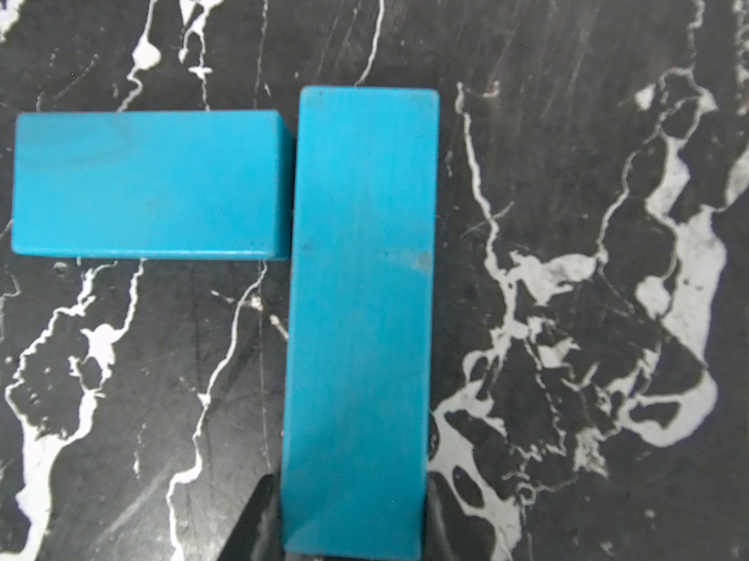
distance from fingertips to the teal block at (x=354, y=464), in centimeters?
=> 2.1
